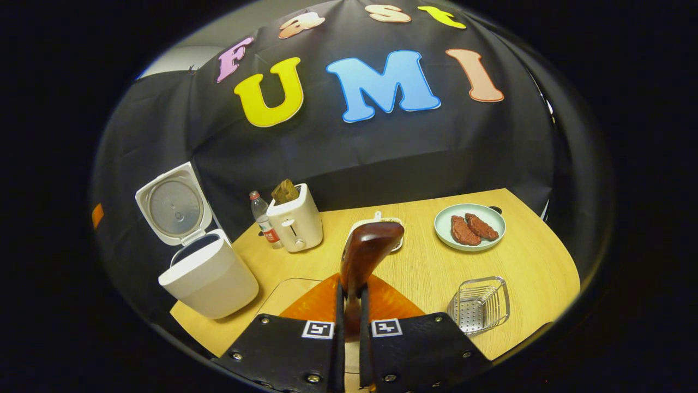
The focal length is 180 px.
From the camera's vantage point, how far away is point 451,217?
18.33 inches

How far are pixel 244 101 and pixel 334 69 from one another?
417mm

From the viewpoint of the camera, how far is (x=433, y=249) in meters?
0.397

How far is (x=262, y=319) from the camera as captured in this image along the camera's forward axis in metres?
0.061

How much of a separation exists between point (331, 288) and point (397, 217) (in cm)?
50.1

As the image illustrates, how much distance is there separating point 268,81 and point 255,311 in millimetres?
889

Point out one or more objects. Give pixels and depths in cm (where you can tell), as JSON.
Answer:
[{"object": "wooden spoon", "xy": [368, 251], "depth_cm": 8.7}, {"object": "wooden table", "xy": [523, 273]}, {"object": "rice cooker", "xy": [208, 278]}, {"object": "wire holder", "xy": [480, 303]}, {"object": "small white dish", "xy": [397, 248]}]

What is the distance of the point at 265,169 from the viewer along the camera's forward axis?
0.692 metres

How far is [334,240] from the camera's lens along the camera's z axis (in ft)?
1.789

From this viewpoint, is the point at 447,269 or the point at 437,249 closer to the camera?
the point at 447,269

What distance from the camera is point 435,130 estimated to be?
0.516 metres

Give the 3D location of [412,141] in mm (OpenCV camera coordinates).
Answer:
(221, -230, 554)

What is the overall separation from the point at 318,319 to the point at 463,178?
690mm

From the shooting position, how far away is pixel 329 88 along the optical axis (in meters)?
0.514

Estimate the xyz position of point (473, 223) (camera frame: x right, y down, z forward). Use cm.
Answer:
(34.0, 7.5, 39.0)

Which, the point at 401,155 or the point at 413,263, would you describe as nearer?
the point at 413,263

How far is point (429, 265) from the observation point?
35.3 cm

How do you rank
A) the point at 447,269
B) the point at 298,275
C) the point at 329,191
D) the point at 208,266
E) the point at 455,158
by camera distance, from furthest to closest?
the point at 329,191 > the point at 455,158 > the point at 298,275 > the point at 447,269 > the point at 208,266
